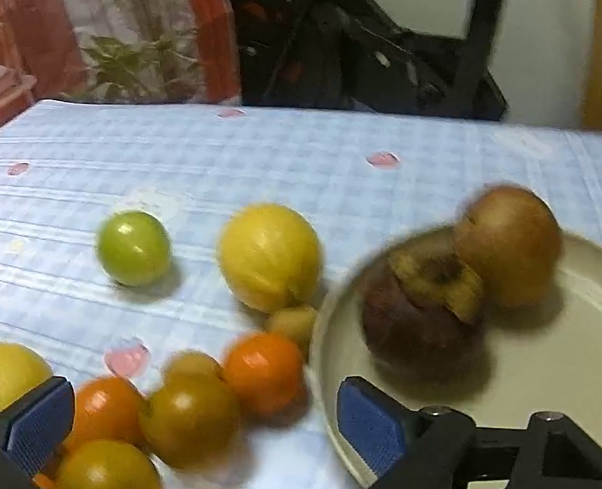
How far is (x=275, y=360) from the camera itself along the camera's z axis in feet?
0.720

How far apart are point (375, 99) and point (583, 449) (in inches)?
45.28

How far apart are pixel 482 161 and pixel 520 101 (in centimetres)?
91.8

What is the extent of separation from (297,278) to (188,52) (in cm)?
99.3

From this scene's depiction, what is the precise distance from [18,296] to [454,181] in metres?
0.316

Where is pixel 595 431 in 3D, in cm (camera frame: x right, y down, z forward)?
(13.7, 8.0, 19.6)

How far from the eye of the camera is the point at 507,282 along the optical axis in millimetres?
231

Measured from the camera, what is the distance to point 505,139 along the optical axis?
41.8cm

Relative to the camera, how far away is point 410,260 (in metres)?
0.213

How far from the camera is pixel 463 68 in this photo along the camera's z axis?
952 millimetres

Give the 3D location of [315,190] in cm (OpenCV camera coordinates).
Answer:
(1.1, -3.9, 37.4)

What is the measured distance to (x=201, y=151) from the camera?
0.438 m

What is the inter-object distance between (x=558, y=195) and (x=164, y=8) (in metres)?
0.946

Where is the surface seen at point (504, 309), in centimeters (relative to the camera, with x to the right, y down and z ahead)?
(11.0, 3.3, 26.1)

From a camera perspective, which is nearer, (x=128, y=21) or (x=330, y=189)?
(x=330, y=189)

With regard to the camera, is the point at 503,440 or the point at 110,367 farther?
the point at 110,367

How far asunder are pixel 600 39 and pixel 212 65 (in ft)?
2.943

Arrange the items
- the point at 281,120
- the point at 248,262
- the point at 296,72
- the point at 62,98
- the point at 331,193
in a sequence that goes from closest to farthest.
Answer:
1. the point at 248,262
2. the point at 331,193
3. the point at 281,120
4. the point at 62,98
5. the point at 296,72

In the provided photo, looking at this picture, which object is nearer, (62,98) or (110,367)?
(110,367)

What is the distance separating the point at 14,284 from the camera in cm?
31.5

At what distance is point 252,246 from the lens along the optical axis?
0.845 ft

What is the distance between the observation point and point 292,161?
410mm

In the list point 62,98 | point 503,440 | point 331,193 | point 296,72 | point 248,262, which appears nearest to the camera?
point 503,440
